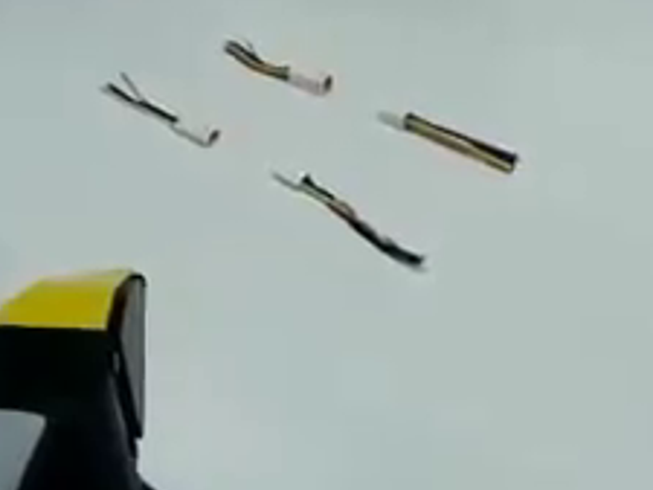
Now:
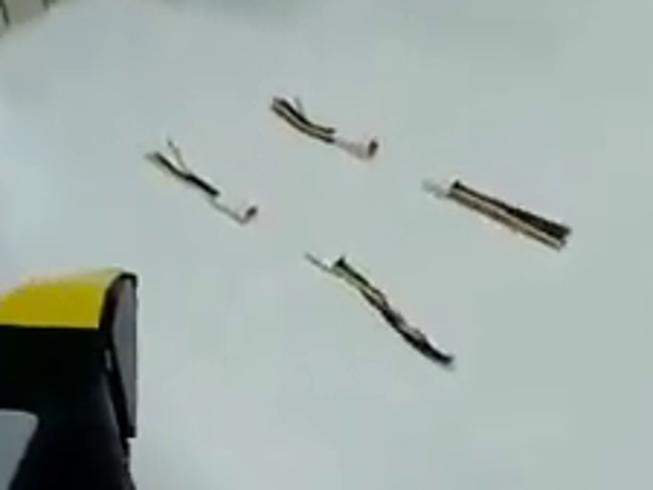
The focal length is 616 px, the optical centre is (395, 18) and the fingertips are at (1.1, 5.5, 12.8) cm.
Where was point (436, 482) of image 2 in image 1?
[419, 374]
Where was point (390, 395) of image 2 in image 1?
[360, 293]
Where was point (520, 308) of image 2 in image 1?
[482, 223]
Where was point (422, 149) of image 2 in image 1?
[378, 87]
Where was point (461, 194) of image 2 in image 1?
[415, 124]
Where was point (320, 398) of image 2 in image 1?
[296, 300]
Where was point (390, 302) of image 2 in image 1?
[358, 214]
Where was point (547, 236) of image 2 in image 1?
[499, 161]
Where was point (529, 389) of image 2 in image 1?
[497, 290]
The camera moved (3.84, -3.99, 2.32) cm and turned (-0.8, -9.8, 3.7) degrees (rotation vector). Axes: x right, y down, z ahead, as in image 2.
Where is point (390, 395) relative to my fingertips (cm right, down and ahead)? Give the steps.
In image 1: (360, 293)
Lens distortion: too large to triangulate
Depth by eye ≈ 21.2 cm
Right of the camera ≈ -0.2 cm
Down from the camera ≈ 15.1 cm
From the fingertips = (right, down, depth) - fingertips = (-0.2, 15.1, 21.2) - (1.1, 5.5, 12.8) = (-1.3, 9.6, 8.4) cm
Between the fingers? no
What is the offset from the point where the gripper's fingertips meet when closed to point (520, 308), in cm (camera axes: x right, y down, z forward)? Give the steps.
In image 1: (482, 223)
Lens distortion: too large to triangulate
Depth by eye ≈ 24.4 cm
Right of the camera ≈ 5.5 cm
Down from the camera ≈ 12.7 cm
From the fingertips = (right, down, depth) - fingertips = (5.5, 12.7, 24.4) - (1.1, 5.5, 12.8) = (4.4, 7.2, 11.6) cm
Between the fingers? no
